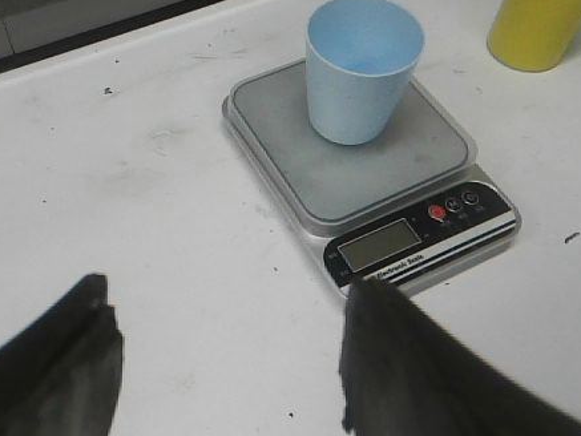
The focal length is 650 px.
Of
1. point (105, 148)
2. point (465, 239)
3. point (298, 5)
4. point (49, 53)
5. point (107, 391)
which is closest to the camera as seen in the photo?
point (107, 391)

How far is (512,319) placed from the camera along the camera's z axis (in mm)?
445

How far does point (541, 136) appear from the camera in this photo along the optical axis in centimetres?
53.4

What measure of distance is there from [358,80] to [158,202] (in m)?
0.174

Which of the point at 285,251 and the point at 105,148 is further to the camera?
the point at 105,148

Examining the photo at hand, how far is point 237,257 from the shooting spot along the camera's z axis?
1.485 feet

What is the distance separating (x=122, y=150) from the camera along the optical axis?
1.629ft

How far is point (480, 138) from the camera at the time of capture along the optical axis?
20.83 inches

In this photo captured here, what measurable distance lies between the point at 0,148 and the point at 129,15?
0.169 m

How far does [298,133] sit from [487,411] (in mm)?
399

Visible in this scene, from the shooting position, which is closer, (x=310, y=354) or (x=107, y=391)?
(x=107, y=391)

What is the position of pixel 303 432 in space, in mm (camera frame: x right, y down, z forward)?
(7, 125, 394)

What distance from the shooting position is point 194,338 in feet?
1.376

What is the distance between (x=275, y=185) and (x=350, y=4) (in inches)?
5.21

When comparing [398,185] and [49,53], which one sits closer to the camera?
[398,185]

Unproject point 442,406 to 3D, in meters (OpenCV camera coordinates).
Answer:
(0.018, 0.023, 0.084)

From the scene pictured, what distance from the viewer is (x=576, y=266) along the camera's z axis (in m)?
0.471

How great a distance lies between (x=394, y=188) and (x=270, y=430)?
17.6 centimetres

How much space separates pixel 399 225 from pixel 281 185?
8.5 centimetres

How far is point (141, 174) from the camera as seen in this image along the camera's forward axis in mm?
485

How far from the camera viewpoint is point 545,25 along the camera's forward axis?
52.5 cm

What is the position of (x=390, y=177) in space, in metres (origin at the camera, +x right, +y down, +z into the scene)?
(0.068, -0.028, 0.455)

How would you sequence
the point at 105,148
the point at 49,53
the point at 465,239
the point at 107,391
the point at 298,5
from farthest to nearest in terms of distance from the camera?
the point at 298,5 > the point at 49,53 > the point at 105,148 > the point at 465,239 > the point at 107,391
